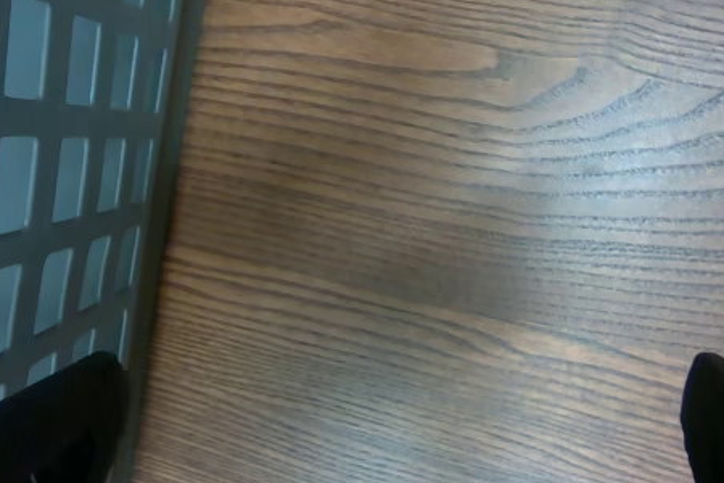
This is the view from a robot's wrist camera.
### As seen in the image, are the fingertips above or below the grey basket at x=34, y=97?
below

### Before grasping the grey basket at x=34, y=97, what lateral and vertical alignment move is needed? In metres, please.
0.100 m left / 0.034 m up

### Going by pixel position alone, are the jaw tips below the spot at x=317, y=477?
no

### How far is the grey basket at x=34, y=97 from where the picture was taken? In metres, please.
0.143 m

